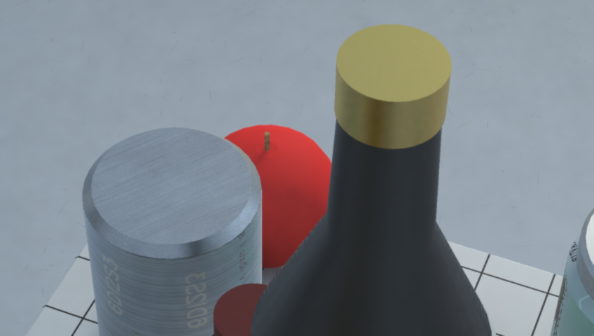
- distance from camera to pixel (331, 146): 185 centimeters
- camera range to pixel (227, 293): 57 centimeters
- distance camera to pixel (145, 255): 60 centimeters
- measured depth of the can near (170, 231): 61 centimeters
